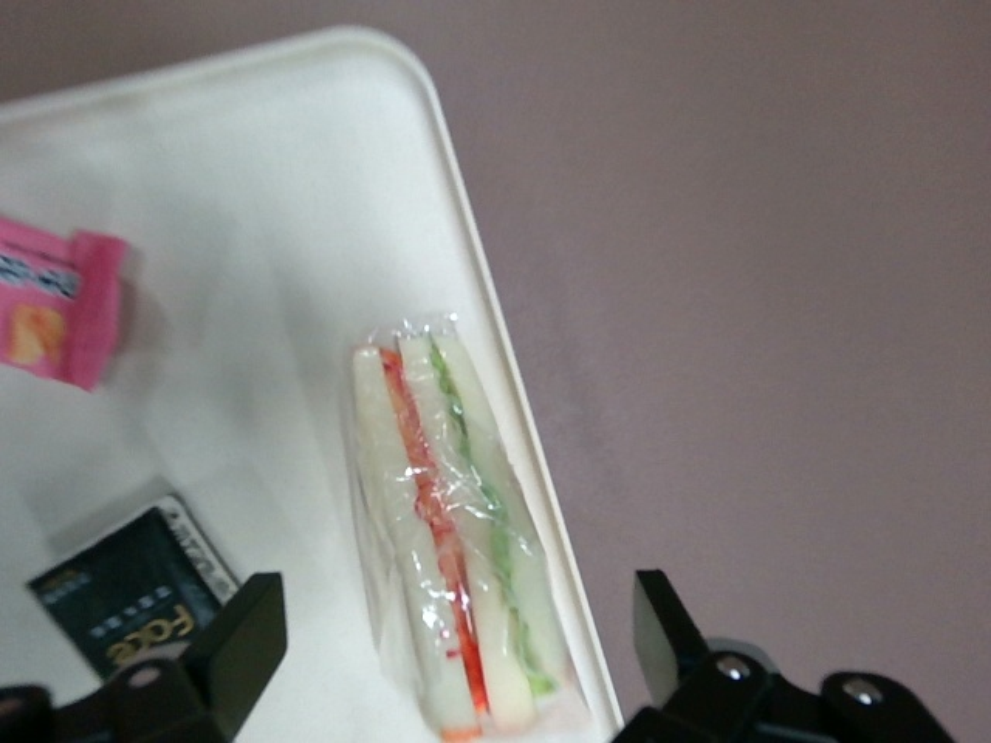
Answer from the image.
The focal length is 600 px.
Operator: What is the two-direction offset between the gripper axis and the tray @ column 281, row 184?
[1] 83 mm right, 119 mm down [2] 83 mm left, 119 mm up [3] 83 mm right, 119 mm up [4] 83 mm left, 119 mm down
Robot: 2
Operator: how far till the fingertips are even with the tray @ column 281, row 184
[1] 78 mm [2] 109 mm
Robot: 2
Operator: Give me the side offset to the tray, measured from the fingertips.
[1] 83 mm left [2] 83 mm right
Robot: 1
